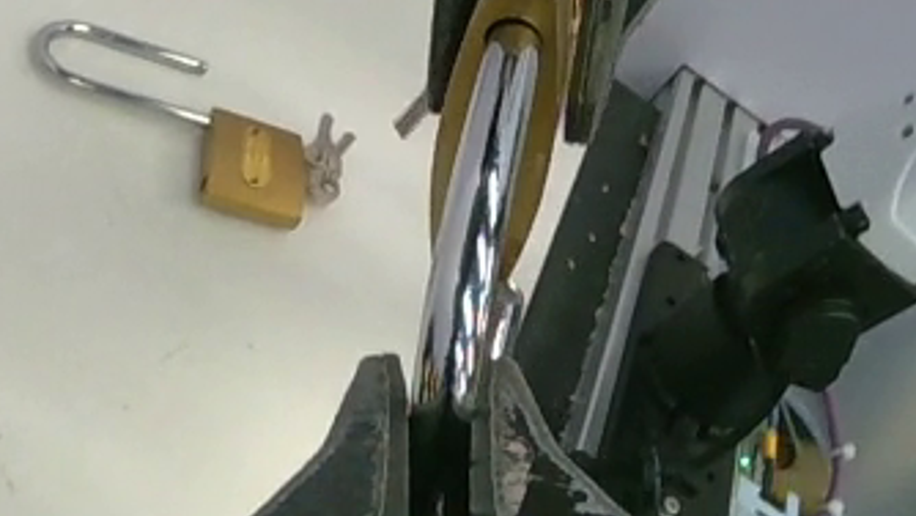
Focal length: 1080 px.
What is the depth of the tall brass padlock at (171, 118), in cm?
48.1
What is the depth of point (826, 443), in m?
0.60
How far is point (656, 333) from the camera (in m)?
0.55
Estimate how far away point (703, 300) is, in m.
0.52
